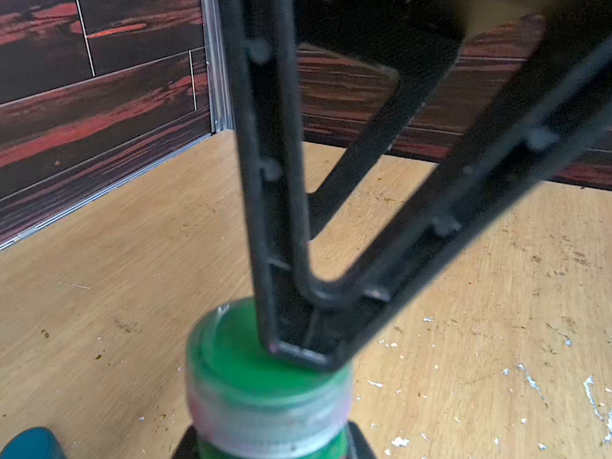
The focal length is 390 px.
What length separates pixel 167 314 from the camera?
37.1 centimetres

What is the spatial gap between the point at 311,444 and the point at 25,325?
39.8 cm

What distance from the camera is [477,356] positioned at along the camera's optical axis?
346 millimetres

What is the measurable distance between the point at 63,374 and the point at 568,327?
43.8 centimetres

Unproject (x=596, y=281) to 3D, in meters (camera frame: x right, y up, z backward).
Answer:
(0.286, -0.047, -0.428)

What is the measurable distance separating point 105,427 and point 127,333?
8.7 cm

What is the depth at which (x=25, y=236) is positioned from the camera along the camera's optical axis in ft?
1.622

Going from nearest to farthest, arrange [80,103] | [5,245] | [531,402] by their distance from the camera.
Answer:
[531,402] → [5,245] → [80,103]

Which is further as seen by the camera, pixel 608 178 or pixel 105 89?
pixel 608 178

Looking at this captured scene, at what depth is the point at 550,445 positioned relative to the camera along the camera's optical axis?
0.942 ft

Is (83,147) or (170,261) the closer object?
(170,261)

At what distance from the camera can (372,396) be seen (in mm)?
310

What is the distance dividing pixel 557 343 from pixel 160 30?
2.213 feet

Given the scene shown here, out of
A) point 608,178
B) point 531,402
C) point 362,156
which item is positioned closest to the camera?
point 362,156

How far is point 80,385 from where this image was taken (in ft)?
0.999

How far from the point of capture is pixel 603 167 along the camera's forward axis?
0.613 meters

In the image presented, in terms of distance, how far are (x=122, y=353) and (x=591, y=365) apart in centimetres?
38.7

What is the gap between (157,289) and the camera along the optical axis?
400mm

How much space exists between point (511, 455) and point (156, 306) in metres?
0.307

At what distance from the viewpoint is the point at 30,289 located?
15.56 inches

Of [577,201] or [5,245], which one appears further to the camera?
[577,201]

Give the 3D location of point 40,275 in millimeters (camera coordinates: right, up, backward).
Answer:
(-301, -49, -414)

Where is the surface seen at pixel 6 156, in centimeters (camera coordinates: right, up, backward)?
(-38.5, 8.8, -46.2)
